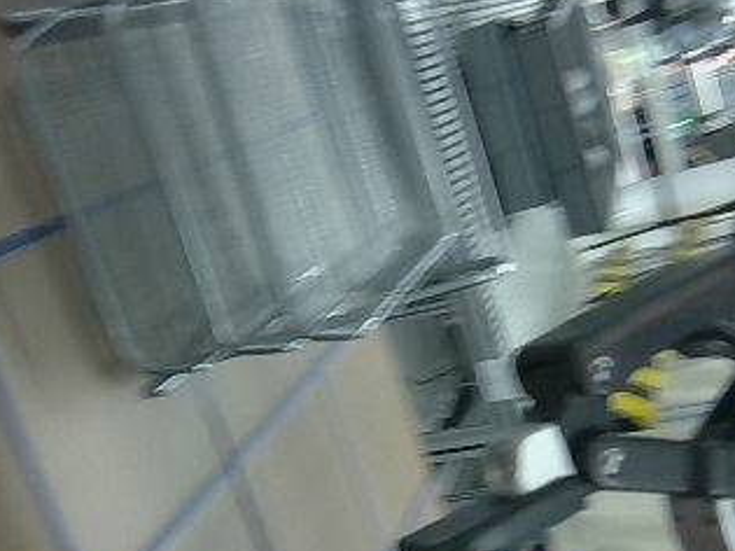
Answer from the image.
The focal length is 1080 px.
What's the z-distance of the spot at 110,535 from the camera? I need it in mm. 537 mm
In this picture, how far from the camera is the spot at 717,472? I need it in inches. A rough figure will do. 9 in
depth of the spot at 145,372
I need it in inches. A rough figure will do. 23 in
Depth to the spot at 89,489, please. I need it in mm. 532 mm
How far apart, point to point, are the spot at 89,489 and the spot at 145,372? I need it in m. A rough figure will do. 0.08 m
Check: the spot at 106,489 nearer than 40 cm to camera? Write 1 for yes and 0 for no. 0
